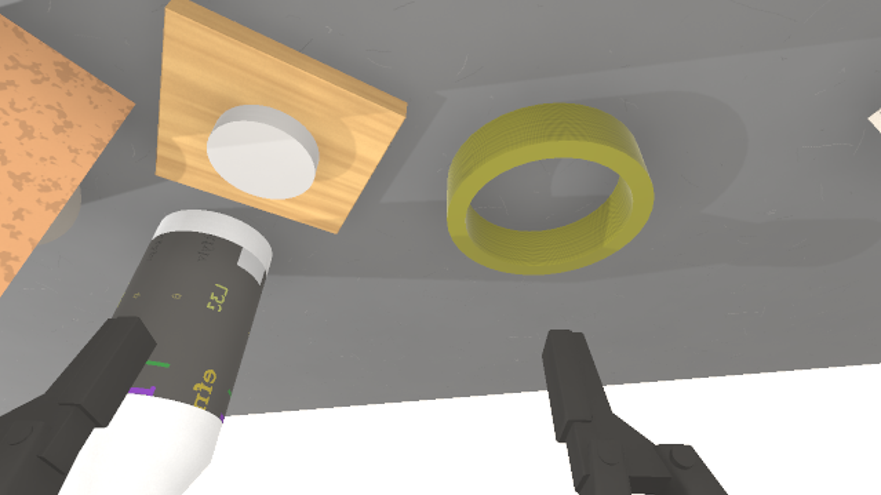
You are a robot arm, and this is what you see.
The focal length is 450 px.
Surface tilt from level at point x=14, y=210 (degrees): 90
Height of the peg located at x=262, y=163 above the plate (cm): 1
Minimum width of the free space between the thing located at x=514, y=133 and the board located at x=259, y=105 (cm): 3
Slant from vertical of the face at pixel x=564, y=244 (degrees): 0
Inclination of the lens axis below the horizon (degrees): 37
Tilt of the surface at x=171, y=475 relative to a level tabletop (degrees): 61
